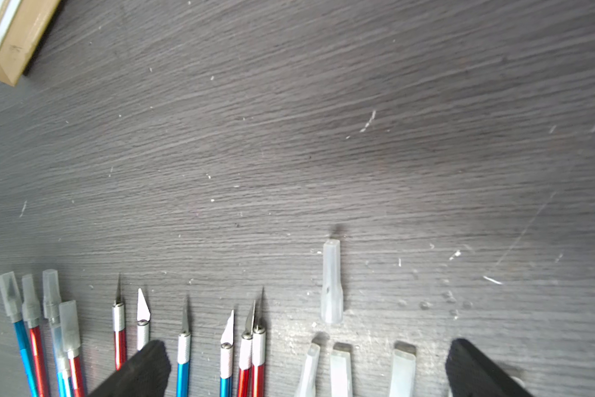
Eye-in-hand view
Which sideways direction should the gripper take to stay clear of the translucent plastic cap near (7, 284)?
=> right
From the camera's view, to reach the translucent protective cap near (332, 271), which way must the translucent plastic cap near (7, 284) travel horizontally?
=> right
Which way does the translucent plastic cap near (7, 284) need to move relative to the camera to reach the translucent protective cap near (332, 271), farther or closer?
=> closer
